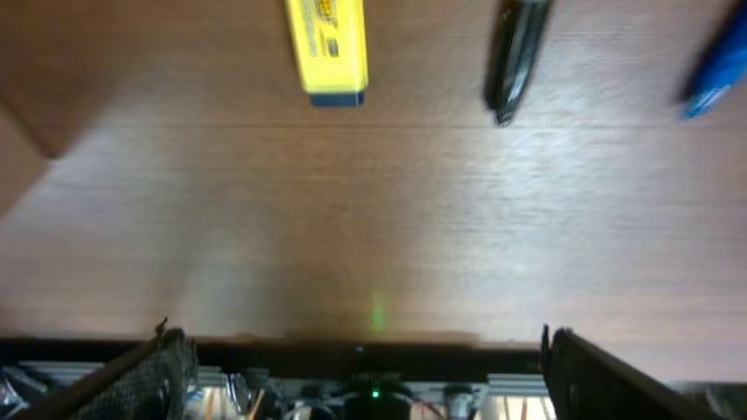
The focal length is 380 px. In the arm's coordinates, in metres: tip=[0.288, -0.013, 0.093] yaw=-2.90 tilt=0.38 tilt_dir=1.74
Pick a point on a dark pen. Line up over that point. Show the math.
Dark pen: at (522, 19)
Going straight down, the gripper lands at: (378, 116)
Error right in the image ≈ 0.047 m
Error up in the image ≈ 0.046 m
Image right, in the arm's axes = (cos(yaw), sin(yaw)) = (cos(-2.90), sin(-2.90)) = (-0.971, -0.239)
Image up, in the arm's axes = (-sin(yaw), cos(yaw)) = (0.239, -0.971)
Move = error right · image right + error up · image up = 0.047 · (-0.971, -0.239) + 0.046 · (0.239, -0.971) = (-0.035, -0.056) m
Goal = tip + move = (0.288, -0.013) + (-0.035, -0.056) = (0.253, -0.069) m
Distance to move = √((-0.035)² + (-0.056)²) = 0.066 m
Lined up before moving (within 0.02 m)? 0.066 ≥ 0.02, so no
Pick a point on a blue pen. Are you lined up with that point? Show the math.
Blue pen: at (719, 74)
Going straight down, the gripper lands at: (378, 116)
Error right in the image ≈ 0.125 m
Error up in the image ≈ 0.028 m
Image right, in the arm's axes = (cos(yaw), sin(yaw)) = (cos(-2.90), sin(-2.90)) = (-0.971, -0.239)
Image up, in the arm's axes = (-sin(yaw), cos(yaw)) = (0.239, -0.971)
Move = error right · image right + error up · image up = 0.125 · (-0.971, -0.239) + 0.028 · (0.239, -0.971) = (-0.115, -0.057) m
Goal = tip + move = (0.288, -0.013) + (-0.115, -0.057) = (0.173, -0.070) m
Distance to move = √((-0.115)² + (-0.057)²) = 0.128 m
Lined up (within 0.02 m)? 0.128 ≥ 0.02, so no
